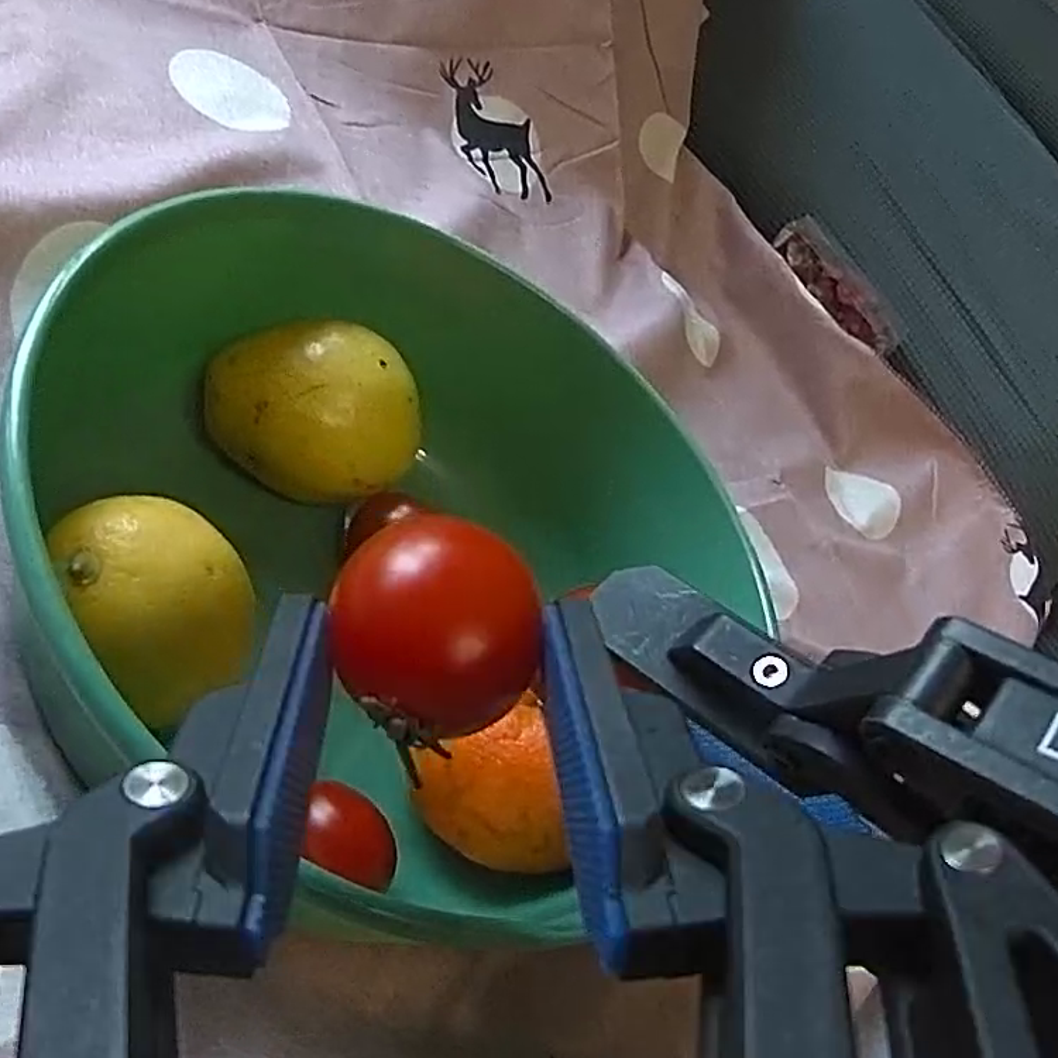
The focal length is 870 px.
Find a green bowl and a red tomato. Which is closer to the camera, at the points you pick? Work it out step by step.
Green bowl: pixel (549, 442), depth ≈ 28.3 cm
Red tomato: pixel (439, 639), depth ≈ 11.7 cm
Compare the depths: 11.7 < 28.3
Closer to the camera: red tomato
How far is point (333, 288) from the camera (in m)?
0.26
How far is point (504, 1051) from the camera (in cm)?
16.0
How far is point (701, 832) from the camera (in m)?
0.07
